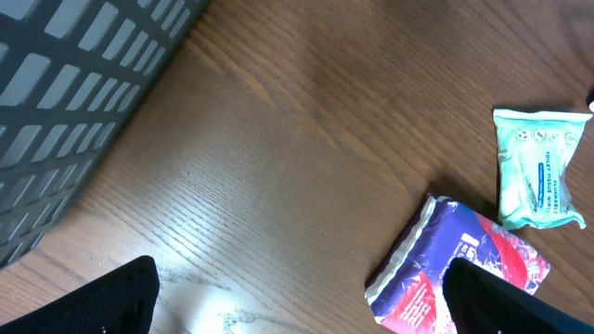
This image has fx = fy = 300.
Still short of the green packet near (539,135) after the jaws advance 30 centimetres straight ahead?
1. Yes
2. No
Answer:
2.
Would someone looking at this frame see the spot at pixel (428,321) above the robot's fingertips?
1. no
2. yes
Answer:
1.
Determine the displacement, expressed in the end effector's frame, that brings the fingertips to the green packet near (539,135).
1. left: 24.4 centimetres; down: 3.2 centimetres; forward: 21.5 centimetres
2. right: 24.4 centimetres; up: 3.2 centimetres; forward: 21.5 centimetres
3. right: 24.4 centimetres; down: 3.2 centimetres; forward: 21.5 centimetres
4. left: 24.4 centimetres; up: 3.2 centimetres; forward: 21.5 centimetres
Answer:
3.
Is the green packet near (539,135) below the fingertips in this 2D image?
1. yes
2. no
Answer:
2.
